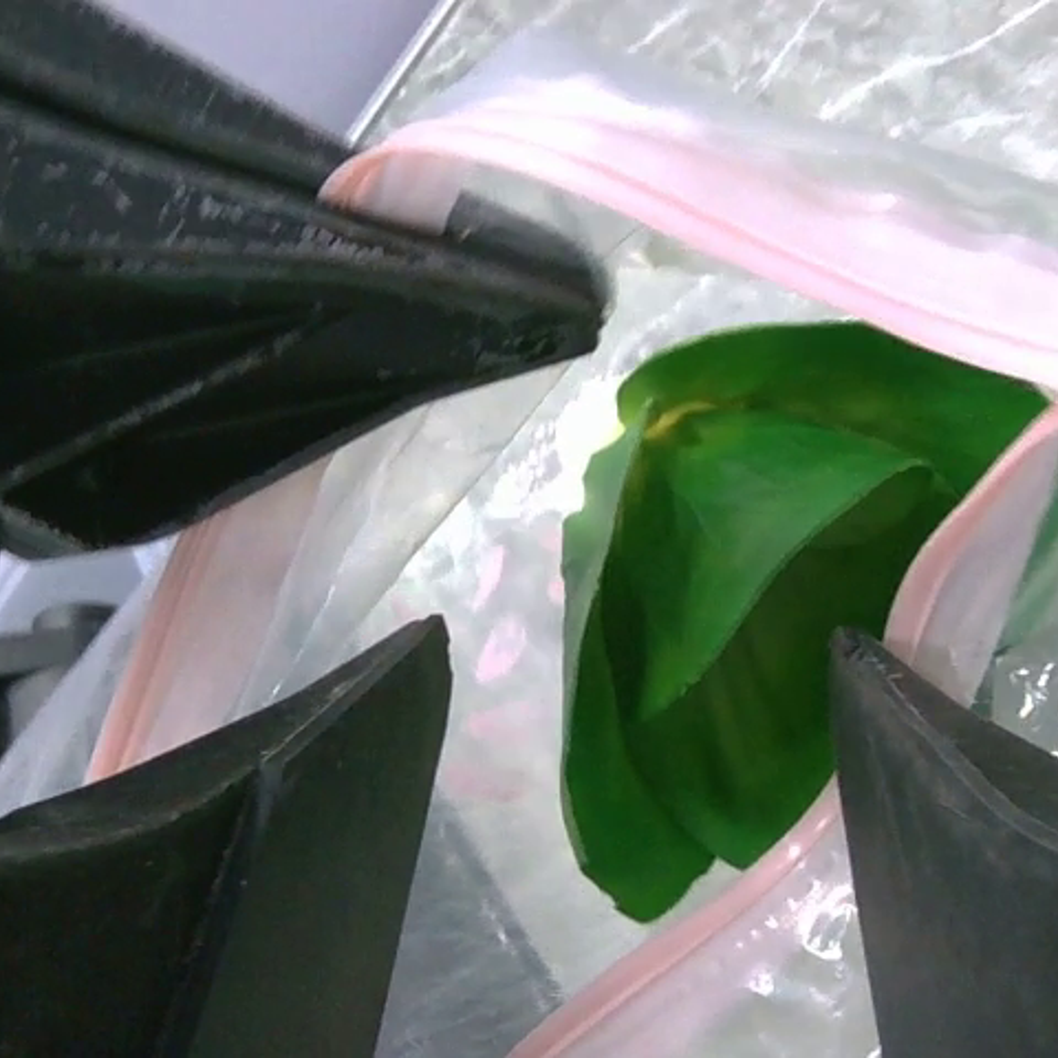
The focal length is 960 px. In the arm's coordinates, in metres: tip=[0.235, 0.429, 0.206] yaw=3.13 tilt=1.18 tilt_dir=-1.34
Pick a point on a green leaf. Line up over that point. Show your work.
Green leaf: pixel (757, 530)
Going straight down, the gripper lands at: (663, 650)
Gap right in the image ≈ 0.019 m
Gap up in the image ≈ 0.018 m
Image right, in the arm's axes = (cos(yaw), sin(yaw)) = (cos(3.13), sin(3.13)) = (-1.000, 0.012)
Image up, in the arm's axes = (-sin(yaw), cos(yaw)) = (-0.012, -1.000)
Move = gap right × image right + gap up × image up = 0.019 × (-1.000, 0.012) + 0.018 × (-0.012, -1.000) = (-0.019, -0.018) m
Goal = tip + move = (0.235, 0.429) + (-0.019, -0.018) = (0.216, 0.411) m
Length of the move = √((-0.019)² + (-0.018)²) = 0.026 m
Lined up before the move (within 0.02 m)? 0.026 ≥ 0.02, so no
